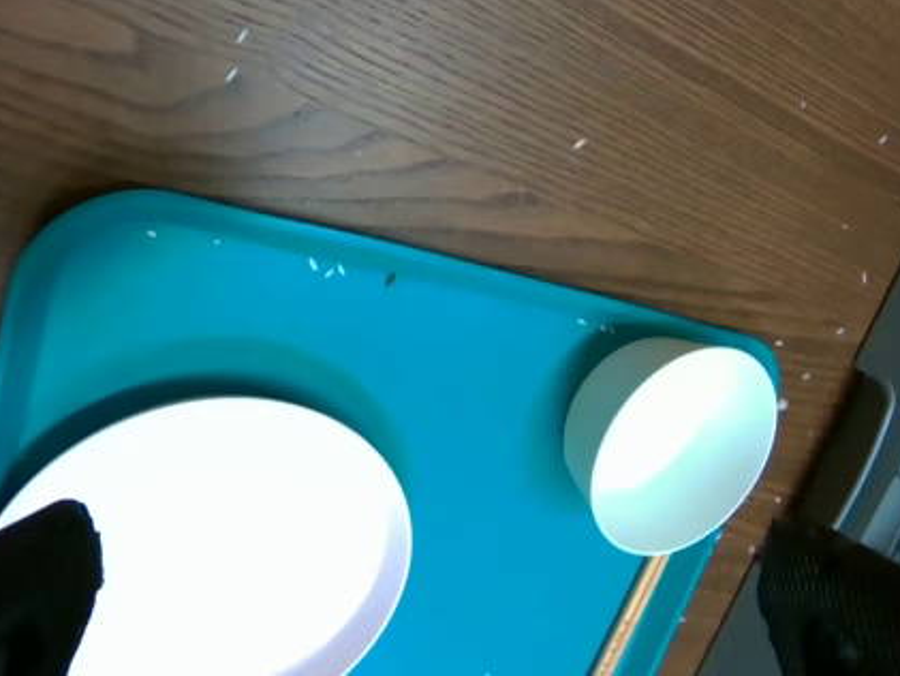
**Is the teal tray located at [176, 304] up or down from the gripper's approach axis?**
down

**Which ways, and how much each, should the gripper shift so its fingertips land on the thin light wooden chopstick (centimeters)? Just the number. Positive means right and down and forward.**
(13.9, 28.3, 24.8)

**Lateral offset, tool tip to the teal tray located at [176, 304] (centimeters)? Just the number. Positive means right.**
-10.2

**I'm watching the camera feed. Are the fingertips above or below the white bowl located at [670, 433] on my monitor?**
below

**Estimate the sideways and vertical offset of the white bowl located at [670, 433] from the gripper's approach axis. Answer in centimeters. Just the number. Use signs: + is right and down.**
(13.7, 17.6)

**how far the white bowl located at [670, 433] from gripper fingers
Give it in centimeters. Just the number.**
33.7

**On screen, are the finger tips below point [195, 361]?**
yes

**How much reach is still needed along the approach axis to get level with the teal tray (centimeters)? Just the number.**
17.6

